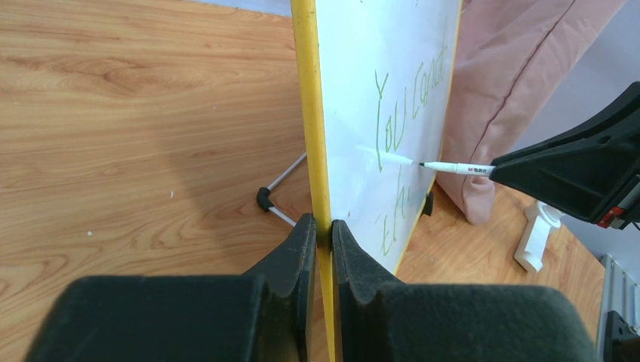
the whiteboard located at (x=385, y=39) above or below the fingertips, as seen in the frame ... above
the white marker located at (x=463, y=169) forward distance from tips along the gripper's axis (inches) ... 4.8
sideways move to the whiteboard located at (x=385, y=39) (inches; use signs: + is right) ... 1.1
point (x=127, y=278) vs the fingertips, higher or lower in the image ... lower
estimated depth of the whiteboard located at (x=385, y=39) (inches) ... 6.2
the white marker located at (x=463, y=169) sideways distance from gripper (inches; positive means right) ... 4.9
